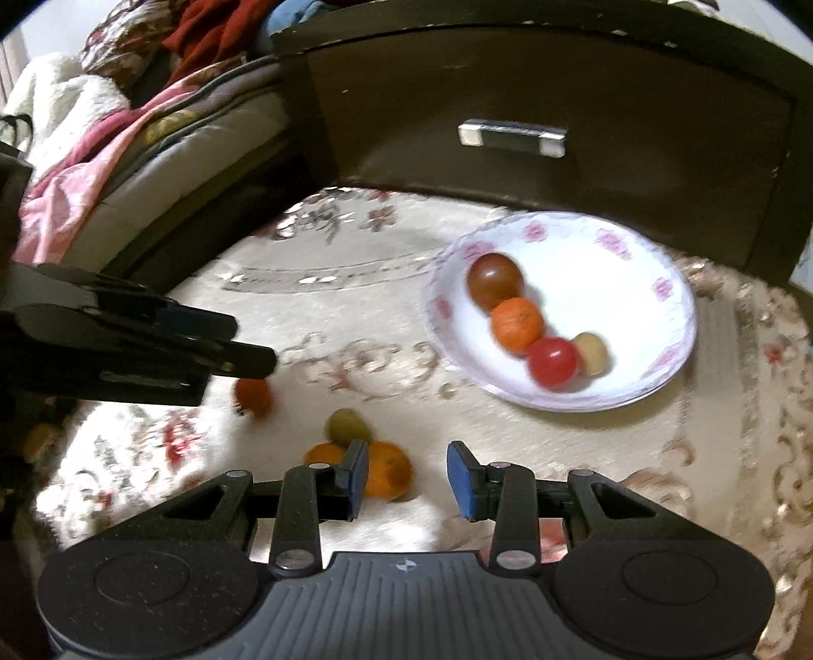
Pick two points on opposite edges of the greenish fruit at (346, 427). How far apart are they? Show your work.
Physical span: about 2.5 cm
Opposite edges: (325, 433), (367, 423)
Span in the image = sqrt((367 - 325)^2 + (433 - 423)^2) = 43 px
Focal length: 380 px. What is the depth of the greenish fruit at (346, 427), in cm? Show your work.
Depth = focal length * physical span / span in the image = 380 * 2.5 / 43 = 22.1 cm
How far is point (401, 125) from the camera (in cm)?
31.6
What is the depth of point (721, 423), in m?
0.167
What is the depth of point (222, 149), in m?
0.332
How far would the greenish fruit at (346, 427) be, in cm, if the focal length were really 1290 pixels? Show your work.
Depth = focal length * physical span / span in the image = 1290 * 2.5 / 43 = 75.0 cm
